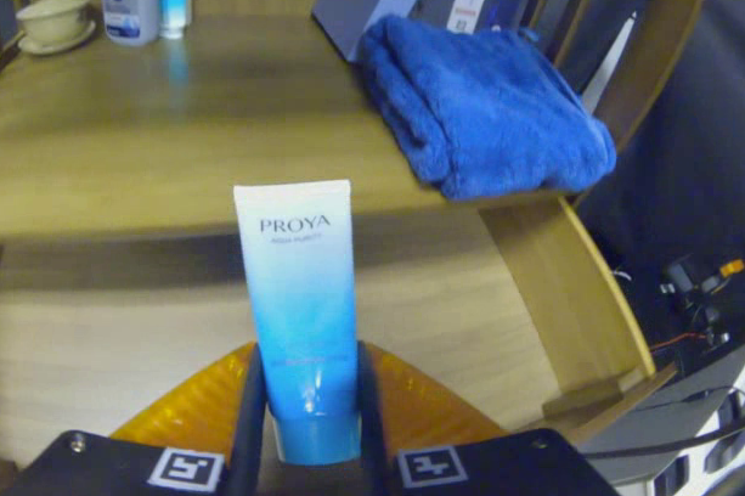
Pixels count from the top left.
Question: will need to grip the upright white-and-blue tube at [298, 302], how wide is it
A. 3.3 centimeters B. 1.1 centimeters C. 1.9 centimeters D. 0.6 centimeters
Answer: A

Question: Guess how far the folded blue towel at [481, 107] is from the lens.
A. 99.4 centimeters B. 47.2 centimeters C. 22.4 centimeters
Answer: C

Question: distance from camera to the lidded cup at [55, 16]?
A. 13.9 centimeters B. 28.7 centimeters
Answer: B

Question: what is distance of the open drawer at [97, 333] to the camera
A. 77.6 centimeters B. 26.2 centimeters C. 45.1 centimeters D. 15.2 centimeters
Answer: B

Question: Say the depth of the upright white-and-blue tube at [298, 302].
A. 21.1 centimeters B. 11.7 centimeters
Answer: B

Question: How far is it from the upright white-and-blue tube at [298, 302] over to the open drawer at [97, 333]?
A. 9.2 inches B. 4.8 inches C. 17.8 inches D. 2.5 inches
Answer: A

